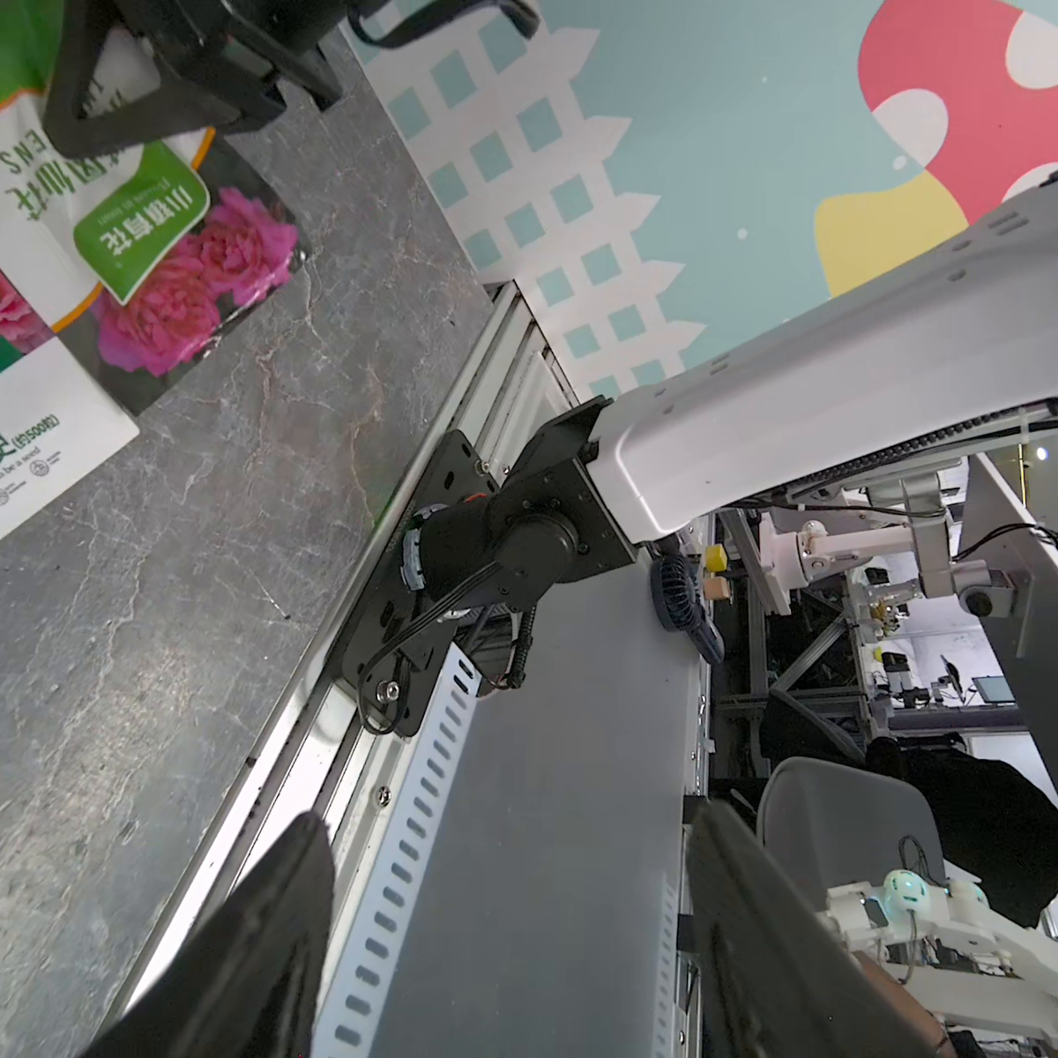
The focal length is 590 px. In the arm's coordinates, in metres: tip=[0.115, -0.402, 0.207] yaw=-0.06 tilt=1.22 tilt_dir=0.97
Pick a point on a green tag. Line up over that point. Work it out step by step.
Green tag: pixel (132, 229)
Where the gripper would land: (21, 841)
Error right in the picture ~ -0.038 m (measured in the arm's xy plane; from this camera angle, the point appears right of the landing spot)
Error up in the picture ~ 0.212 m
Picture right, in the arm's axes = (cos(yaw), sin(yaw)) = (cos(-0.06), sin(-0.06)) = (0.998, -0.060)
Picture up, in the arm's axes = (-sin(yaw), cos(yaw)) = (0.060, 0.998)
Move = error right * picture right + error up * picture up = -0.038 * (0.998, -0.060) + 0.212 * (0.060, 0.998) = (-0.025, 0.214) m
Goal = tip + move = (0.115, -0.402) + (-0.025, 0.214) = (0.090, -0.188) m
Length of the move = sqrt((-0.025)**2 + 0.214**2) = 0.215 m
Lined up already (within 0.02 m)? 0.215 >= 0.02, so no
